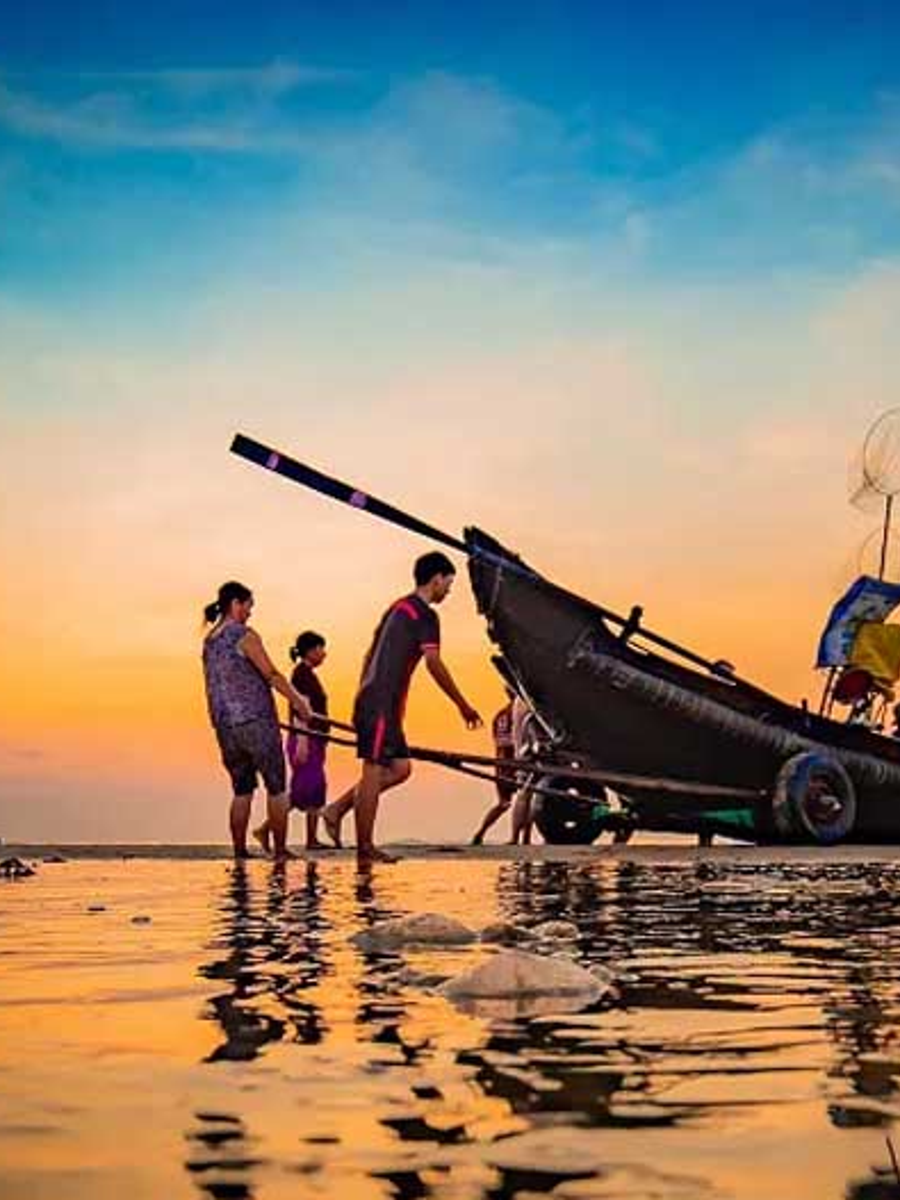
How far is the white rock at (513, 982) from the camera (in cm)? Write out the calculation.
Opposite edges: (438, 988), (611, 987)
True size ≈ 40.4 cm
Size in the image = √((611 − 438)² + (988 − 987)²) = 173 px
Focal length ≈ 1920 px
Depth = focal length × true size / size in the image = 1920 × 40.4 / 173 = 448.4 cm
